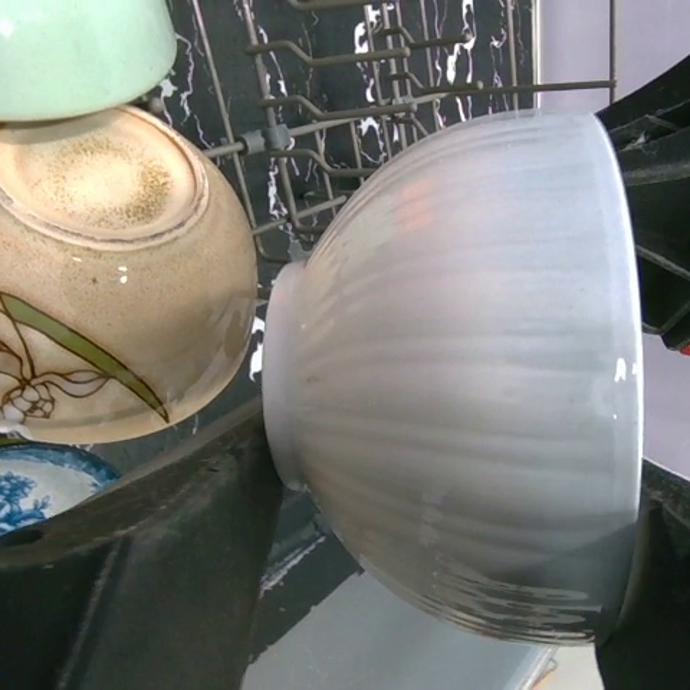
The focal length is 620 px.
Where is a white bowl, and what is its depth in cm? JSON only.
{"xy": [454, 345], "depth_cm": 9.4}
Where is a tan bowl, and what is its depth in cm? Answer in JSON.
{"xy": [65, 276], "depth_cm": 16.0}
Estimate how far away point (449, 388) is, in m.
0.09
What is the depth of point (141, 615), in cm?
7.7
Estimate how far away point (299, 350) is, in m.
0.12
